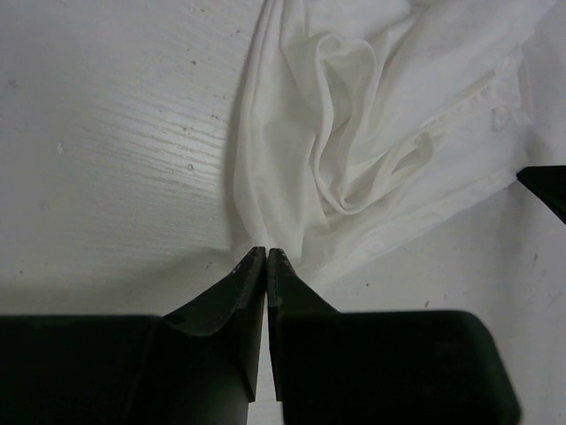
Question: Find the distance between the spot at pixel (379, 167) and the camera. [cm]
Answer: 21.3 cm

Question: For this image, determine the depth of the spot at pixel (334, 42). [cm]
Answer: 18.2 cm

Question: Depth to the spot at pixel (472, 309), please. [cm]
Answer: 29.9 cm

